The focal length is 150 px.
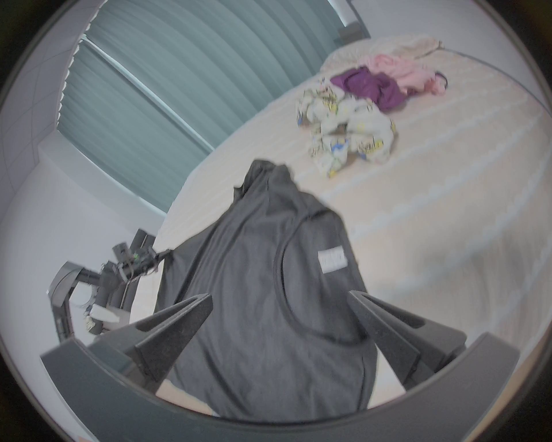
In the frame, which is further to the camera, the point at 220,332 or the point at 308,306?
the point at 220,332

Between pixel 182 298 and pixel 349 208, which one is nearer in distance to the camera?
pixel 349 208

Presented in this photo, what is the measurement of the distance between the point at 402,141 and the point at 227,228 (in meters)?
0.382

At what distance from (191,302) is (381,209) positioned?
0.211 meters

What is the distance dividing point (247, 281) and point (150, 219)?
268.3 cm

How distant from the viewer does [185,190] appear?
1.053 m

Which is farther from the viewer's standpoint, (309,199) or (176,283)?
(176,283)

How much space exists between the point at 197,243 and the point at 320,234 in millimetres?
348

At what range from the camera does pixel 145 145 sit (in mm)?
1321

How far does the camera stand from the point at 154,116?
42.76 inches

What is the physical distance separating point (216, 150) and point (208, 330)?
1.220 meters

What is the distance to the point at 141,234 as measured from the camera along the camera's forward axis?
180.4 cm

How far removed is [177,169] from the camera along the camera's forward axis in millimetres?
1657

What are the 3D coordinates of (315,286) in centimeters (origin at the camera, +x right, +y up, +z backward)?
(4.6, -7.6, -16.3)

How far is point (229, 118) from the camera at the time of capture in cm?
126.4

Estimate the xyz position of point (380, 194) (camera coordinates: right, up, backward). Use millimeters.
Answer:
(138, 35, -171)

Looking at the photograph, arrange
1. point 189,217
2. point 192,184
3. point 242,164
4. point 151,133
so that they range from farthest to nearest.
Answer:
point 151,133 → point 192,184 → point 189,217 → point 242,164

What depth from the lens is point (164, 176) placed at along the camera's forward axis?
5.613 feet

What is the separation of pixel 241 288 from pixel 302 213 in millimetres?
153

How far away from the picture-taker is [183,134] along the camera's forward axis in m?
1.315

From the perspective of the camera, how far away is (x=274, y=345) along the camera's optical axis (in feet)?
0.490

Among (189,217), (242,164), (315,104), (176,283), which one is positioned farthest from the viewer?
(189,217)

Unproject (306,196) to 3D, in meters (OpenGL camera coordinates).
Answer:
(0.044, 0.035, -0.212)
